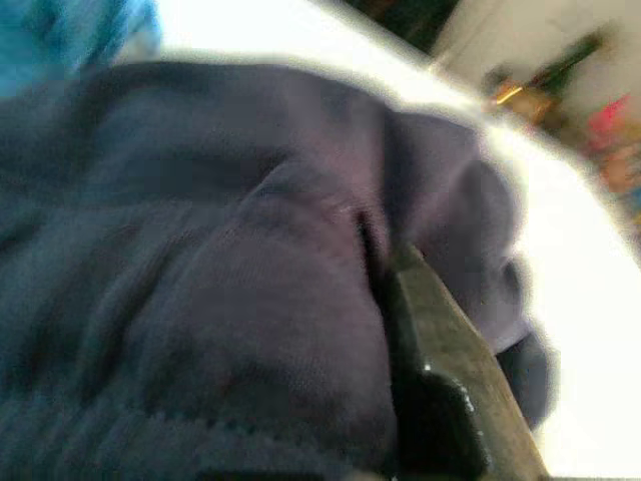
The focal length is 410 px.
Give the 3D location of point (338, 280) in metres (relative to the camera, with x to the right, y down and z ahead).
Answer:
(0.003, 0.007, 0.062)

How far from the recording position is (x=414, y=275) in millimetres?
75

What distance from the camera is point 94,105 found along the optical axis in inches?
4.12

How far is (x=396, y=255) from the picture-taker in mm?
81

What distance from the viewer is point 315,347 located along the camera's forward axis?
0.181 ft

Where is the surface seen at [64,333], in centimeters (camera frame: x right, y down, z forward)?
(-3.8, 1.5, 6.1)

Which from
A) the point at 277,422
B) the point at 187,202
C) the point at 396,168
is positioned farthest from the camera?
the point at 396,168

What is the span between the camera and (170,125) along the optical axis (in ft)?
0.312

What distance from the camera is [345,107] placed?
0.360ft

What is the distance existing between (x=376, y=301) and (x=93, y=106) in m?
0.088

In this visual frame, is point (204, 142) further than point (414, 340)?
Yes

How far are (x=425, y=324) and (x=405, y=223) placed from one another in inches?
1.53

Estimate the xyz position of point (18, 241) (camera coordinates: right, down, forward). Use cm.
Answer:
(-5.9, 0.1, 8.0)

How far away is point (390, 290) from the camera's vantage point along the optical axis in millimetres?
72

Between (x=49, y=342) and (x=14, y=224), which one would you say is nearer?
(x=49, y=342)

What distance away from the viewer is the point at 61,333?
2.40 inches

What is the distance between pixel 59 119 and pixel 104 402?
0.077m

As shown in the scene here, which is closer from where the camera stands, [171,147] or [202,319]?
[202,319]

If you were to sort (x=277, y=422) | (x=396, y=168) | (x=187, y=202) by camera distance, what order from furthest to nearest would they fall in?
(x=396, y=168) > (x=187, y=202) > (x=277, y=422)

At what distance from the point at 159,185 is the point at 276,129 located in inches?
1.12

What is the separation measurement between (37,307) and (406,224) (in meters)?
0.075

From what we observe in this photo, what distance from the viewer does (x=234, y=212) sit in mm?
68
